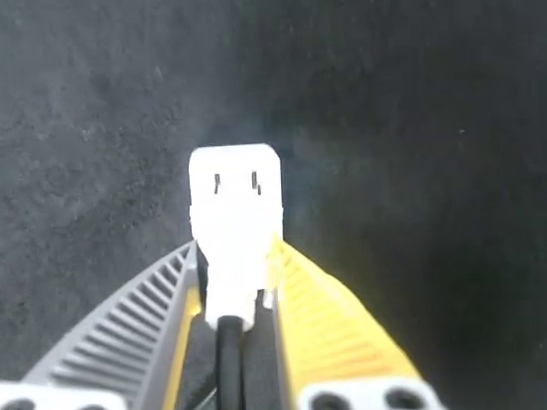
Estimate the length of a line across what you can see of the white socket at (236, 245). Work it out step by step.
True size ≈ 5.1 cm
Edges: (234, 145), (238, 317)
Size in the image = √((238 − 234)² + (317 − 145)²) = 172 px
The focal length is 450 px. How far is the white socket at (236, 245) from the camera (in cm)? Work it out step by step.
Depth = focal length × true size / size in the image = 450 × 5.1 / 172 = 13.3 cm
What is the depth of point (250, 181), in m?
0.135
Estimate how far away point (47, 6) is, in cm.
14.7
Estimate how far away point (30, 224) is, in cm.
16.9
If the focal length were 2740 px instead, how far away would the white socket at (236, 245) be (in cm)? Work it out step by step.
Depth = focal length × true size / size in the image = 2740 × 5.1 / 172 = 81.2 cm
